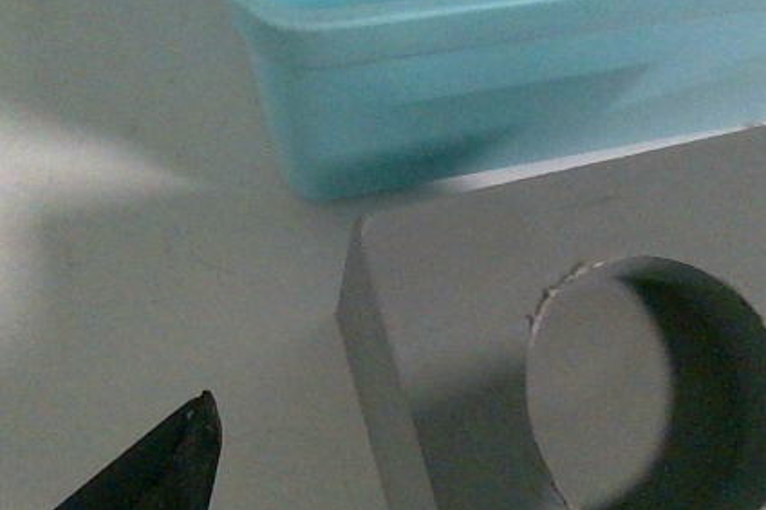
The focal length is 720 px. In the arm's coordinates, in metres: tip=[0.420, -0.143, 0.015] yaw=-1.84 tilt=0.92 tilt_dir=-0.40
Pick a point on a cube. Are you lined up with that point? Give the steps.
Cube: pixel (452, 371)
Spot straight below the gripper: (470, 421)
Gap right in the picture ≈ -0.003 m
Gap up in the picture ≈ 0.007 m
Picture right, in the arm's axes = (cos(yaw), sin(yaw)) = (cos(-1.84), sin(-1.84)) = (-0.266, -0.964)
Picture up, in the arm's axes = (-sin(yaw), cos(yaw)) = (0.964, -0.266)
Move = gap right · picture right + gap up · picture up = -0.003 · (-0.266, -0.964) + 0.007 · (0.964, -0.266) = (0.008, 0.001) m
Goal = tip + move = (0.420, -0.143) + (0.008, 0.001) = (0.428, -0.142) m
Distance to move = √(0.008² + 0.001²) = 0.008 m
Lined up (within 0.02 m)? 0.008 < 0.02, so yes
